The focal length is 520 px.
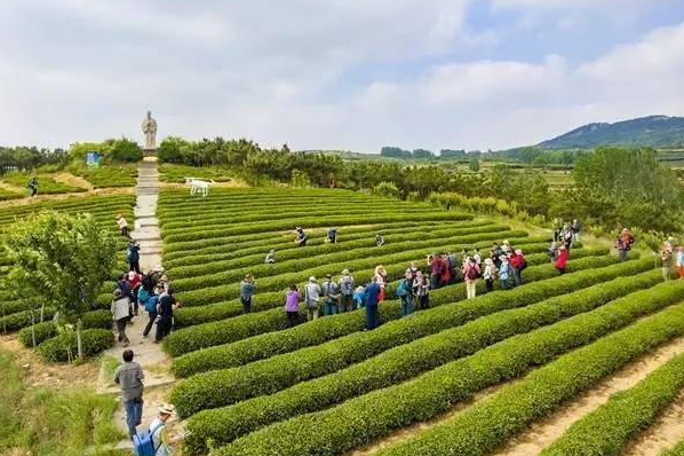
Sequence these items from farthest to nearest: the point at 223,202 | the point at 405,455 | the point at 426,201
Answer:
the point at 426,201 > the point at 223,202 > the point at 405,455

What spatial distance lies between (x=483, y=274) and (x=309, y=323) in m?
8.28

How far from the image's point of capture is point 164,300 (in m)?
15.9

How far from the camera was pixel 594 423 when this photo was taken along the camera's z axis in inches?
428

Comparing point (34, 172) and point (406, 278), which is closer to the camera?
point (406, 278)

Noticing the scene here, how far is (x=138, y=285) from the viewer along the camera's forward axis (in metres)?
18.9

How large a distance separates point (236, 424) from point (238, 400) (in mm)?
1532

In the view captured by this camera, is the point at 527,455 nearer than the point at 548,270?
Yes

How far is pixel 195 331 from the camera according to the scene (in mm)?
16080

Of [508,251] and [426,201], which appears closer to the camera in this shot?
[508,251]

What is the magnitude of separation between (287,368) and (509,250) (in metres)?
12.0

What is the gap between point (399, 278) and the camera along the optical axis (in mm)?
23239

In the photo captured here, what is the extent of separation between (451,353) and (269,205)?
28.1 meters

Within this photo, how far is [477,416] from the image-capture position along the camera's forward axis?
11236 mm

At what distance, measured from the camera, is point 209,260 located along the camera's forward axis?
25316 millimetres

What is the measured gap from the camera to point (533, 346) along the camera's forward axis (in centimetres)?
1492

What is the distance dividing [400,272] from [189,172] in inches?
1654

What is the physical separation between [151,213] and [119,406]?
27275mm

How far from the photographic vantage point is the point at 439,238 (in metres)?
31.0

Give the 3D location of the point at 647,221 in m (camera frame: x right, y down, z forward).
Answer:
(26.33, -0.54, 44.66)

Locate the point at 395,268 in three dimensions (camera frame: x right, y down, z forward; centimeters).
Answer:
(239, 183, 2349)

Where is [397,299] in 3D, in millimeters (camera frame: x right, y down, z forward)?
(2094, 2697, 19714)

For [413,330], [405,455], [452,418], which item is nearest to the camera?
[405,455]
